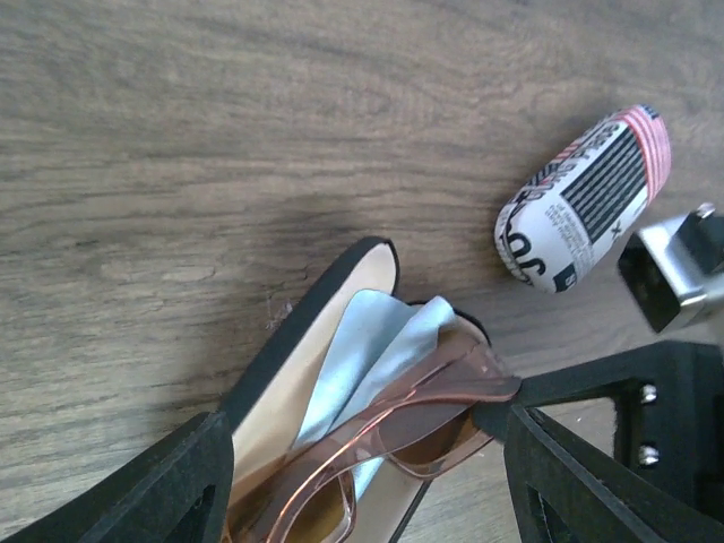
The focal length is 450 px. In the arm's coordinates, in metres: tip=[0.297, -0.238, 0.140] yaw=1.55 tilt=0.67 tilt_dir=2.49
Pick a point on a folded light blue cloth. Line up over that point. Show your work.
Folded light blue cloth: pixel (363, 345)
Going straight down, the gripper lands at: (286, 388)
Gap right in the image: about 0.034 m
Gap up in the image: about 0.014 m
Image right, in the arm's axes = (cos(yaw), sin(yaw)) = (cos(1.55), sin(1.55)) = (0.021, 1.000)
Image up, in the arm's axes = (-sin(yaw), cos(yaw)) = (-1.000, 0.021)
Move = gap right * image right + gap up * image up = 0.034 * (0.021, 1.000) + 0.014 * (-1.000, 0.021) = (-0.013, 0.034) m
New position = tip + move = (0.297, -0.238) + (-0.013, 0.034) = (0.284, -0.204) m
Distance to move = sqrt((-0.013)^2 + 0.034^2) = 0.036 m
Already lined up (within 0.02 m)? 0.036 >= 0.02, so no
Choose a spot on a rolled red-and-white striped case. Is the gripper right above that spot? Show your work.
Rolled red-and-white striped case: pixel (583, 197)
Going straight down, the gripper lands at: (286, 388)
Gap right in the image: about 0.177 m
Gap up in the image: about 0.093 m
Image right, in the arm's axes = (cos(yaw), sin(yaw)) = (cos(1.55), sin(1.55)) = (0.021, 1.000)
Image up, in the arm's axes = (-sin(yaw), cos(yaw)) = (-1.000, 0.021)
Move = gap right * image right + gap up * image up = 0.177 * (0.021, 1.000) + 0.093 * (-1.000, 0.021) = (-0.089, 0.179) m
New position = tip + move = (0.297, -0.238) + (-0.089, 0.179) = (0.208, -0.059) m
Distance to move = sqrt((-0.089)^2 + 0.179^2) = 0.200 m
Lined up (within 0.02 m)? 0.200 >= 0.02, so no
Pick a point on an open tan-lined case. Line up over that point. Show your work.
Open tan-lined case: pixel (298, 368)
Going straight down, the gripper lands at: (286, 388)
Gap right in the image: about 0.005 m
Gap up in the image: about 0.007 m
Image right, in the arm's axes = (cos(yaw), sin(yaw)) = (cos(1.55), sin(1.55)) = (0.021, 1.000)
Image up, in the arm's axes = (-sin(yaw), cos(yaw)) = (-1.000, 0.021)
Move = gap right * image right + gap up * image up = 0.005 * (0.021, 1.000) + 0.007 * (-1.000, 0.021) = (-0.007, 0.005) m
New position = tip + move = (0.297, -0.238) + (-0.007, 0.005) = (0.290, -0.233) m
Distance to move = sqrt((-0.007)^2 + 0.005^2) = 0.009 m
Already lined up (within 0.02 m)? 0.009 < 0.02, so yes
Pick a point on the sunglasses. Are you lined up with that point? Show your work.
Sunglasses: pixel (390, 436)
Going straight down, the gripper lands at: (286, 388)
Gap right in the image: about 0.038 m
Gap up in the image: about -0.020 m
Image right, in the arm's axes = (cos(yaw), sin(yaw)) = (cos(1.55), sin(1.55)) = (0.021, 1.000)
Image up, in the arm's axes = (-sin(yaw), cos(yaw)) = (-1.000, 0.021)
Move = gap right * image right + gap up * image up = 0.038 * (0.021, 1.000) + (-0.020) * (-1.000, 0.021) = (0.021, 0.038) m
New position = tip + move = (0.297, -0.238) + (0.021, 0.038) = (0.318, -0.200) m
Distance to move = sqrt(0.021^2 + 0.038^2) = 0.043 m
Lined up (within 0.02 m)? 0.043 >= 0.02, so no
